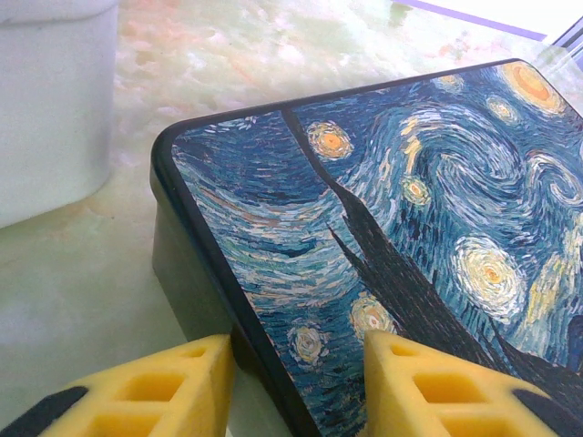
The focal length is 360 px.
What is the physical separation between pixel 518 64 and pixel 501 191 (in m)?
0.113

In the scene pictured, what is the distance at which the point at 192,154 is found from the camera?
102 mm

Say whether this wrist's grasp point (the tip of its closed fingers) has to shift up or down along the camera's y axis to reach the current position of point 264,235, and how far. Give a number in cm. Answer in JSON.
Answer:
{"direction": "up", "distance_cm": 2.5}

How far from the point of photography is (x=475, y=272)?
12.0 cm

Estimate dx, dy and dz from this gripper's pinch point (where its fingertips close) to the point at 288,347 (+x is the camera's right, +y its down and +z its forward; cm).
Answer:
(-0.2, 0.1, -1.1)

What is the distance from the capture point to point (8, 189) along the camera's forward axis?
0.128 meters

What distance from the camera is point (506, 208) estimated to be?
14.3cm

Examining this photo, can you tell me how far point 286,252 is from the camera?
0.319 ft

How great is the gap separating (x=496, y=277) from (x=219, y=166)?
100mm

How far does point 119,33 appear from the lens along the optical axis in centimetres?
22.7

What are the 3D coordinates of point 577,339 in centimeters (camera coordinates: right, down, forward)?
(10.1, 4.2, 12.4)

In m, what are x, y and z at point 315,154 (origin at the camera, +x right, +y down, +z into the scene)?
(0.008, -0.021, 0.118)

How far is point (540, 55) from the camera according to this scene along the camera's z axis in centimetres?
46.9

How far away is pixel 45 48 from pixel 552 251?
0.188 metres

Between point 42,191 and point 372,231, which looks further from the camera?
point 42,191

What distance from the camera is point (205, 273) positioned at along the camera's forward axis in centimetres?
9.1

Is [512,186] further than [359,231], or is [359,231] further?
[512,186]

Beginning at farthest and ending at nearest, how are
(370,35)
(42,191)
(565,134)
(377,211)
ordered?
(370,35) → (565,134) → (42,191) → (377,211)

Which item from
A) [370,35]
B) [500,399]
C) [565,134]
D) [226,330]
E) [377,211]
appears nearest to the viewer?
[500,399]

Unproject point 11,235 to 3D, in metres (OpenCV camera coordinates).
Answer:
(-0.120, 0.007, 0.152)

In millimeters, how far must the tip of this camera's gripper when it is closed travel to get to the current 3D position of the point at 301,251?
21

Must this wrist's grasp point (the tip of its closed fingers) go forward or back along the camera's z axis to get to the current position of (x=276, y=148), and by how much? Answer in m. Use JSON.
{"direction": "forward", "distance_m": 0.018}

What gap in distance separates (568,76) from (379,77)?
33.9 centimetres

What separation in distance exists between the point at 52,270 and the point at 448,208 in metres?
0.163

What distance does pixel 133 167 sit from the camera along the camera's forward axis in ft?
0.613

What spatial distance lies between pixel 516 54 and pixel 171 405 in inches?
21.32
